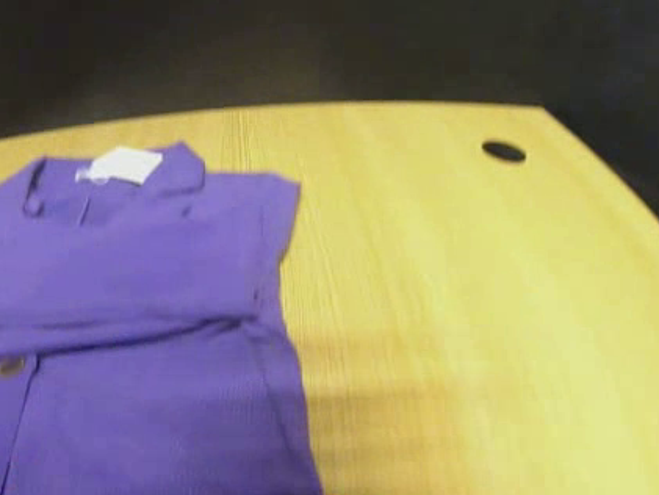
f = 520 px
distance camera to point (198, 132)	22.5 inches
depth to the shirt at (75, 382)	10.5 inches
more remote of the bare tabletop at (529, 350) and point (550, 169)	Point (550, 169)
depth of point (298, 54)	22.3 inches
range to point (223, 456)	9.6 inches
